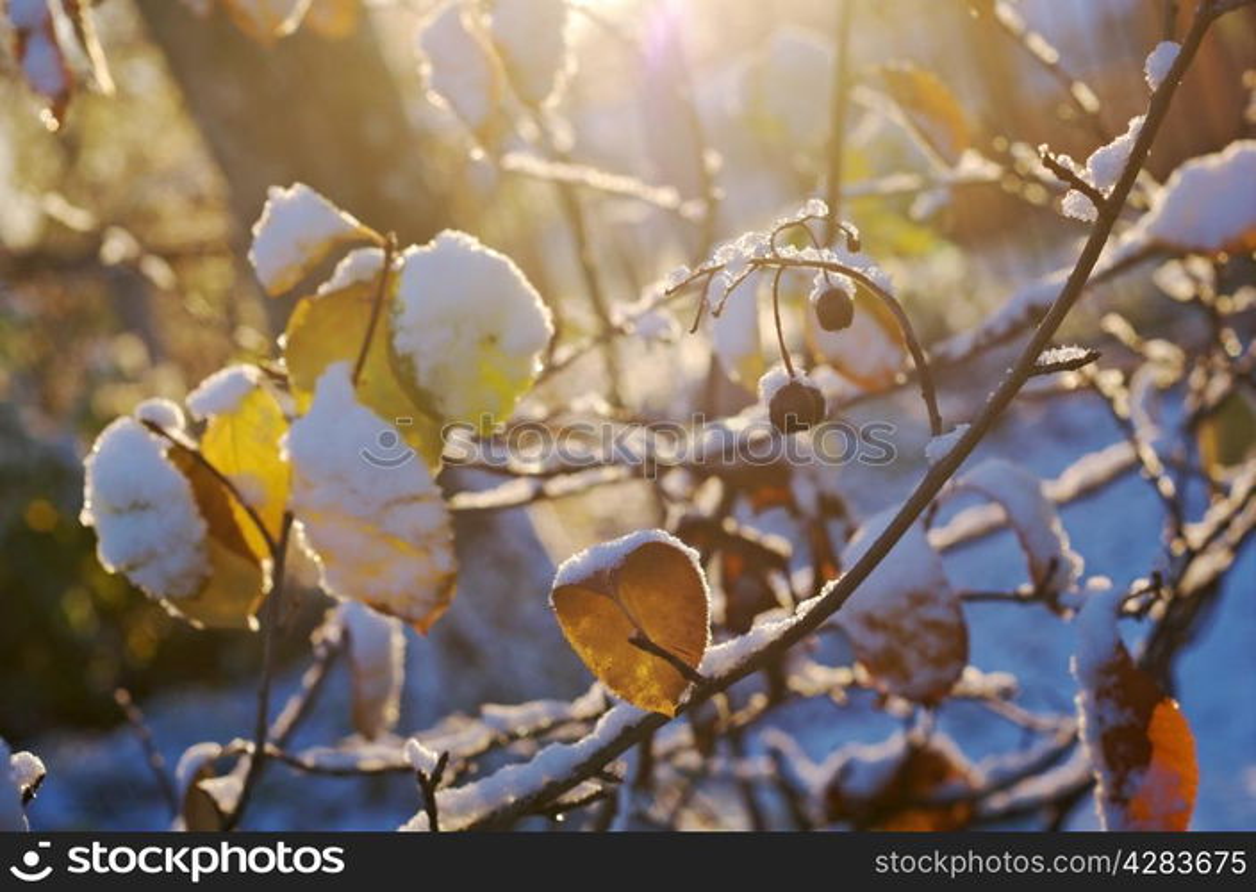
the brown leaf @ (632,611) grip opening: 4 cm
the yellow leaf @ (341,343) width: 3 cm
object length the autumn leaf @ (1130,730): 6 cm
